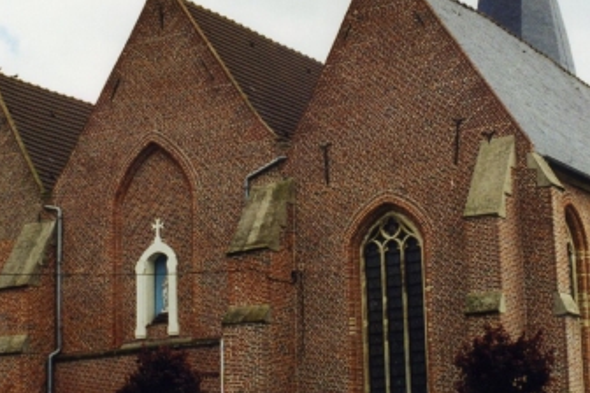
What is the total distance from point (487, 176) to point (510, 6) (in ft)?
76.0

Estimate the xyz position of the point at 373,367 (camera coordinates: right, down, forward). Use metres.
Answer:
(1.71, 3.74, 28.85)

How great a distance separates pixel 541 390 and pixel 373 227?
11.0m

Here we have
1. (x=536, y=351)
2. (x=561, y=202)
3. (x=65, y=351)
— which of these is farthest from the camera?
(x=65, y=351)

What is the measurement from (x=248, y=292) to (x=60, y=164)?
32.5 feet

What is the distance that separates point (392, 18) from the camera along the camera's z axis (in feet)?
98.7

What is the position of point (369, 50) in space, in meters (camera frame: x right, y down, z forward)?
(1.72, -3.38, 30.12)

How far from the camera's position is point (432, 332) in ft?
91.1

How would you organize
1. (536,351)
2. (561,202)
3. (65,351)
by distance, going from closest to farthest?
(536,351)
(561,202)
(65,351)

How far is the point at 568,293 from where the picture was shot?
2711 cm

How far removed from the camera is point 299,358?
1159 inches

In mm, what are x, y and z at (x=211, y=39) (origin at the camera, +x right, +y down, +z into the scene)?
(-2160, -4079, 34150)

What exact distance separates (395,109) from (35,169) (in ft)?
36.2

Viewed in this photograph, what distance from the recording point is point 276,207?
2998cm

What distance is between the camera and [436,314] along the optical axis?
27769 millimetres

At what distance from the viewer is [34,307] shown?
3304 centimetres

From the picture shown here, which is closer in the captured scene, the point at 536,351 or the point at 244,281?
the point at 536,351

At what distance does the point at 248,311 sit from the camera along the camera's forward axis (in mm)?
28818

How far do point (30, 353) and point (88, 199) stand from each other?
414 cm

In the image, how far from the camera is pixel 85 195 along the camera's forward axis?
34.0m

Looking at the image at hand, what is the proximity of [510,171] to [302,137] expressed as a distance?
5.60 m

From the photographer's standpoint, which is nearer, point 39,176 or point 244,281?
point 244,281

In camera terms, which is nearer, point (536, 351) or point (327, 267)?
point (536, 351)
